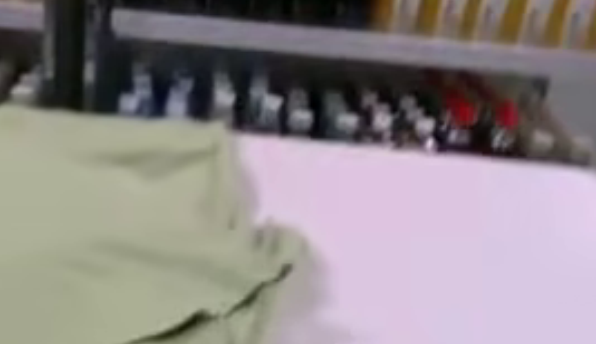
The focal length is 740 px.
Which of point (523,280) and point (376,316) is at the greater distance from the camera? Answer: point (523,280)
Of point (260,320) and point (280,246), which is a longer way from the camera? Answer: point (280,246)
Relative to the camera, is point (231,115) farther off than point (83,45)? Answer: yes
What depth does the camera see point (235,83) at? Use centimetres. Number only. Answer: 142.5
